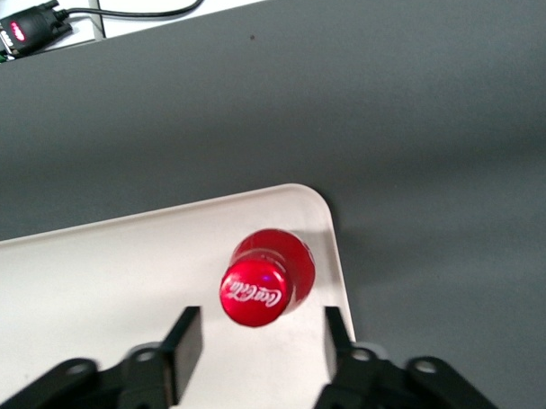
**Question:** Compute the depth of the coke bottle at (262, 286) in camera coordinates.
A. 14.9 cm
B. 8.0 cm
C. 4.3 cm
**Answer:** A. 14.9 cm

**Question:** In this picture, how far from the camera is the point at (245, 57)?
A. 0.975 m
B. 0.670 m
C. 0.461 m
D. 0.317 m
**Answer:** D. 0.317 m

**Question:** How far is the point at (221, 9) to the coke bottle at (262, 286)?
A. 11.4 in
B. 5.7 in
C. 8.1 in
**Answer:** A. 11.4 in

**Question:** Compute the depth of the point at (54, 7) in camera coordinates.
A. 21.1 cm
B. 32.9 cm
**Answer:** B. 32.9 cm

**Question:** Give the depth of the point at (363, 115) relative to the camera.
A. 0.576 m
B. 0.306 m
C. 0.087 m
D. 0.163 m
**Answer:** B. 0.306 m

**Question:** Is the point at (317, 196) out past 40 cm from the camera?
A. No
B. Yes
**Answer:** A. No

